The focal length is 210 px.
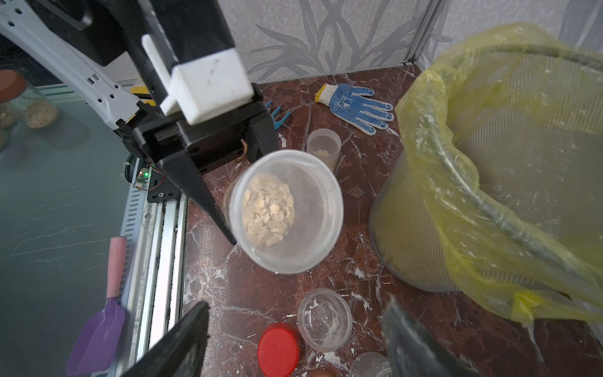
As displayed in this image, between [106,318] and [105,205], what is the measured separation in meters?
0.226

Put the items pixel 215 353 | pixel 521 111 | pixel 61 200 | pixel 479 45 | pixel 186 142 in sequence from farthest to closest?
1. pixel 61 200
2. pixel 215 353
3. pixel 521 111
4. pixel 479 45
5. pixel 186 142

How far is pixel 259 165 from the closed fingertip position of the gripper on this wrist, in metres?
0.063

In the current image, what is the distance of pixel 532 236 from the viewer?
0.494 ft

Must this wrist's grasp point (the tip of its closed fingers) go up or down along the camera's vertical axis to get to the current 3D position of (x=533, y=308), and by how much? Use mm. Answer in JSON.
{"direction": "down", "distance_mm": 58}

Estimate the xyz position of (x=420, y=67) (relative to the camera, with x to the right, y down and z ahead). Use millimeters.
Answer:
(416, -376, 696)

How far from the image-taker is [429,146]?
0.633ft

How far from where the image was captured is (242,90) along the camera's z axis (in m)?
0.102

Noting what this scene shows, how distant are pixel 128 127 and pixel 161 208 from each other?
171 millimetres

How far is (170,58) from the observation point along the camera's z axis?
0.089 metres

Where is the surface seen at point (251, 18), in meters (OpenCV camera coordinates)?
(-0.119, -0.439, 0.582)

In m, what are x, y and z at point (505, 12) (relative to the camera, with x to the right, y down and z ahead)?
(0.456, -0.357, 0.457)

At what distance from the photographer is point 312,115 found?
1.938ft

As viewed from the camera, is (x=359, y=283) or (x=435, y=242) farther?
(x=359, y=283)

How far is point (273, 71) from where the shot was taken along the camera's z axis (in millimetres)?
714

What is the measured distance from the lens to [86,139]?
55.5 centimetres

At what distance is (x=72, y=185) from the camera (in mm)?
496

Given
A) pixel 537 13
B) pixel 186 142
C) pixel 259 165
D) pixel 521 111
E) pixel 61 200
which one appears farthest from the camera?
pixel 61 200

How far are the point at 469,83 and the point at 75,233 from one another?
2.442 ft

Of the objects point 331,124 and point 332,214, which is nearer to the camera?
point 332,214

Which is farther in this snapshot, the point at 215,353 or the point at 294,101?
the point at 294,101

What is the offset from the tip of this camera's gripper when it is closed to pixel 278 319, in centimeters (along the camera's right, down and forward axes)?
(-3.0, 16.4, 28.4)

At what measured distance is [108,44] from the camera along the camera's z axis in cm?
18.4

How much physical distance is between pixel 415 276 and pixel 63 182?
0.776 meters

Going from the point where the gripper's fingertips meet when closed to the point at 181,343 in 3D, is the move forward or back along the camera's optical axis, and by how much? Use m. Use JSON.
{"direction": "back", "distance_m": 0.025}

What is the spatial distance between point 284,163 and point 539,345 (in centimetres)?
55.5

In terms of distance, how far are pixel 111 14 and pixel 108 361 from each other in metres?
0.440
